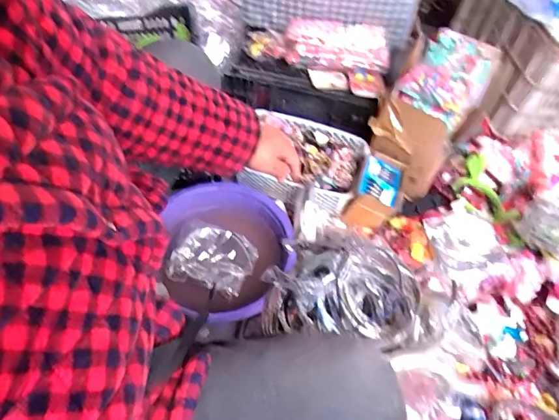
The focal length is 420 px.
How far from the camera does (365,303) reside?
2.524 feet

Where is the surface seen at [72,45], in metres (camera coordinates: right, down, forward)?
(-0.162, -0.128, 0.331)

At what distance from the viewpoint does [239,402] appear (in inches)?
12.98

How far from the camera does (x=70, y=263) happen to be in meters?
0.222

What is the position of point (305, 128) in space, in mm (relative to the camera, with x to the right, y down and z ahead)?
(65, -205, 1059)

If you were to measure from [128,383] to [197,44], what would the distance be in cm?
98.1

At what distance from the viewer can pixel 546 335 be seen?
84.7 cm

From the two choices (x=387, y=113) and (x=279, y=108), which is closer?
(x=387, y=113)

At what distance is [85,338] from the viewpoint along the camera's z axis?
0.226 m

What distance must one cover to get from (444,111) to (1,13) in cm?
80.8

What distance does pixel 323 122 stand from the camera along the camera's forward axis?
1.051 m

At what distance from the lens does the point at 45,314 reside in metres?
0.204

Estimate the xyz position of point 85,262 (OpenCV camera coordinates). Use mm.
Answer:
(-107, 29, 234)

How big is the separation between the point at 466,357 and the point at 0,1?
83.7cm

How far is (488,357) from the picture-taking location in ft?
2.598

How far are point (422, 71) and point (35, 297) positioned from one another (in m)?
0.839

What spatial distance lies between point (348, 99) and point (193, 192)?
41.4 cm

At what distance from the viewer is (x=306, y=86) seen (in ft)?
3.333

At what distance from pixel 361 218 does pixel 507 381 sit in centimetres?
41.9

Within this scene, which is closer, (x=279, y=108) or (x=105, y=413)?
(x=105, y=413)

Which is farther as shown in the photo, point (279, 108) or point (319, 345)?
point (279, 108)

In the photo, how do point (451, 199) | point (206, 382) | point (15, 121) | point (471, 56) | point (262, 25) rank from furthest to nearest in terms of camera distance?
point (262, 25) > point (451, 199) > point (471, 56) > point (206, 382) > point (15, 121)

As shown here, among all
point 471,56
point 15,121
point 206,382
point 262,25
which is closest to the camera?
point 15,121
